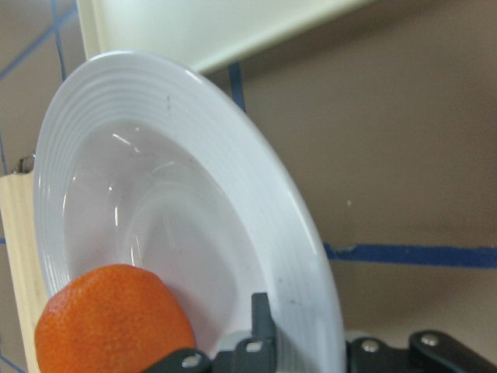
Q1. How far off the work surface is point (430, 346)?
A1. 83 mm

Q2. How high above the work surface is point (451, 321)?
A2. 0 mm

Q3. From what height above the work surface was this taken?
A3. 187 mm

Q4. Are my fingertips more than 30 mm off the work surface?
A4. yep

